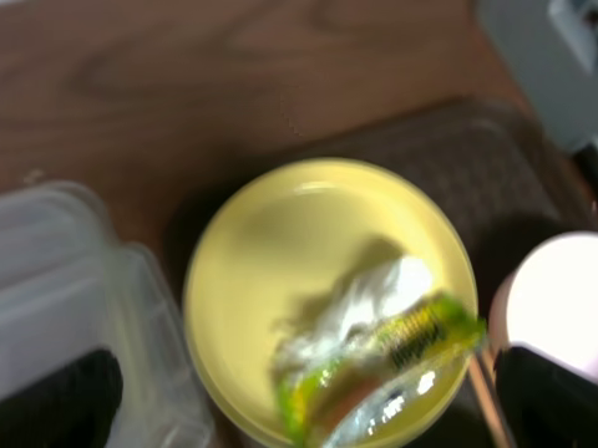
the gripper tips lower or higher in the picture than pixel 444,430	higher
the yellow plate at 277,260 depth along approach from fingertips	17 cm
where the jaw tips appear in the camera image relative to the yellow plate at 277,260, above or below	below
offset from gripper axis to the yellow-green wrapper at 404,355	6 cm right, 11 cm down
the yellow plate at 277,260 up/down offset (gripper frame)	7 cm down
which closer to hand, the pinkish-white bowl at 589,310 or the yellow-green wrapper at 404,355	the yellow-green wrapper
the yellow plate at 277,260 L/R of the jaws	left
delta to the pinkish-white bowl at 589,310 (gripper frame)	19 cm right, 10 cm down, 15 cm forward
